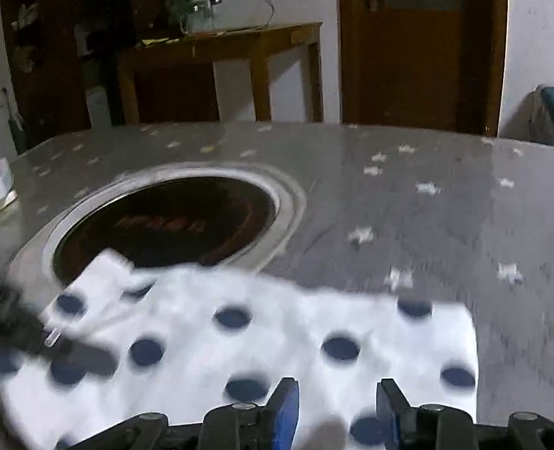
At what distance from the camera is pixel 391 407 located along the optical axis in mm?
106

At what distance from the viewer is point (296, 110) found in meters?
2.462

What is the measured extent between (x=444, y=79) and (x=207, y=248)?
2263 millimetres

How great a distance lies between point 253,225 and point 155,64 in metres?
1.648

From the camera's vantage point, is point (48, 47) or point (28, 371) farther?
point (48, 47)

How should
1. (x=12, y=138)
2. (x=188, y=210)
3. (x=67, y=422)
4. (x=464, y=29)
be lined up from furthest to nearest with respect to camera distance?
(x=12, y=138), (x=464, y=29), (x=188, y=210), (x=67, y=422)

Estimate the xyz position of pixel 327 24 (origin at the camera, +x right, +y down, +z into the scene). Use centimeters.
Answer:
(23.8, -111.5, 214.2)

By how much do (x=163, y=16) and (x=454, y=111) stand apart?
6.723 ft

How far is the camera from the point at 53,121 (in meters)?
3.484

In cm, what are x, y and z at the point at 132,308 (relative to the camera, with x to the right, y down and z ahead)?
(-8.6, 4.6, 23.6)

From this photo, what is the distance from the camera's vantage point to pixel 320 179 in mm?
475

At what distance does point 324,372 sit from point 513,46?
2.177 metres

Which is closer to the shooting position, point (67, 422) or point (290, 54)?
point (67, 422)

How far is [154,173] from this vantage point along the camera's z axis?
0.560 metres

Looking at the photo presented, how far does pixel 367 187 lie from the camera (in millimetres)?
444

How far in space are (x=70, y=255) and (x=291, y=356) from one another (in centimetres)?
29.3

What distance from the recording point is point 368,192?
1.431 feet

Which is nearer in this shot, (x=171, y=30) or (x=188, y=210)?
(x=188, y=210)

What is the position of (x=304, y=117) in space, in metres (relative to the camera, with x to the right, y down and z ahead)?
(0.149, -0.642, 2.464)

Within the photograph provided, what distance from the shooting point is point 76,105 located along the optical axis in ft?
11.201

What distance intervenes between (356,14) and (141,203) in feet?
6.704

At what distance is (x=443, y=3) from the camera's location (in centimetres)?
201.7

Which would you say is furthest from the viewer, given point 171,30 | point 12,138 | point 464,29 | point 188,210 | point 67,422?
point 12,138
